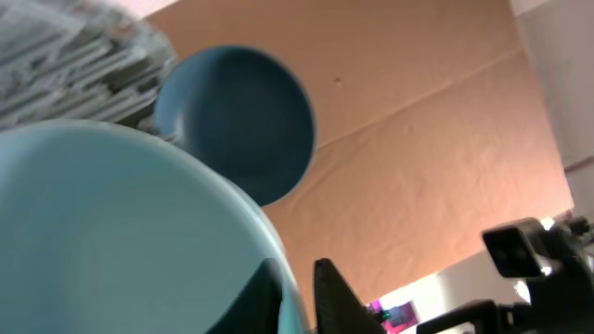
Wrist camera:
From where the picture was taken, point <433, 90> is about 67.4 cm away.
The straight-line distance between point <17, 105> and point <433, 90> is 69.8 cm.
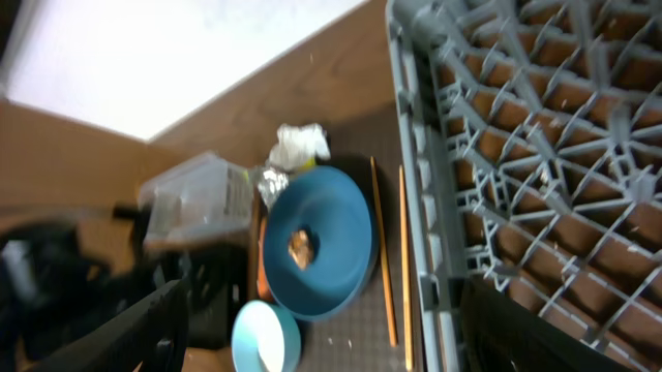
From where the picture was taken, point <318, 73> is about 60.1 cm away.
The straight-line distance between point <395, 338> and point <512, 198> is 20.5 cm.
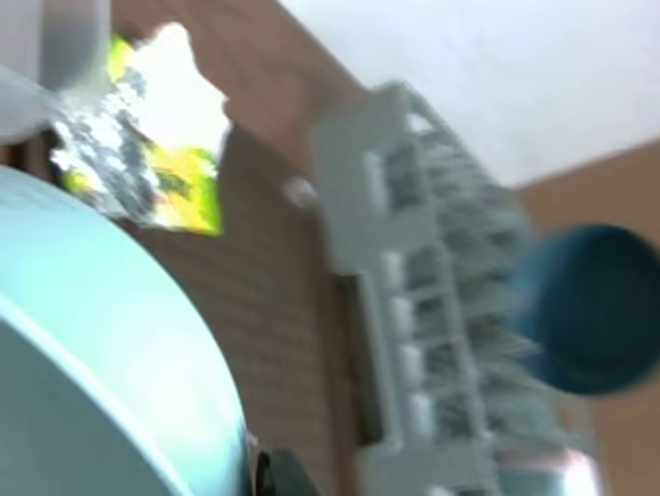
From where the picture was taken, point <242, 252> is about 45.3 cm away.
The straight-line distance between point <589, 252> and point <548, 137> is 27.2 cm.
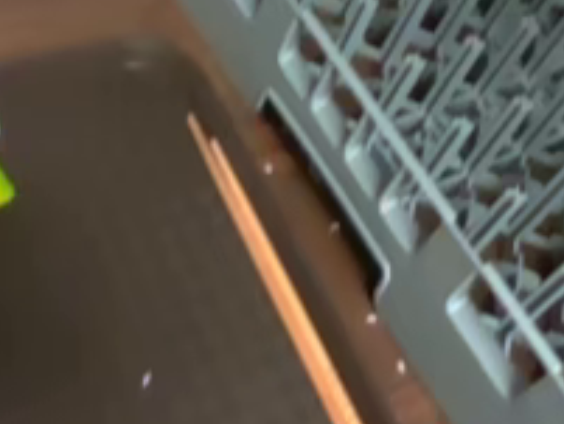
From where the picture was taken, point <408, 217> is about 53.3 cm away.
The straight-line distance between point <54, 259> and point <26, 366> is 6.6 cm.
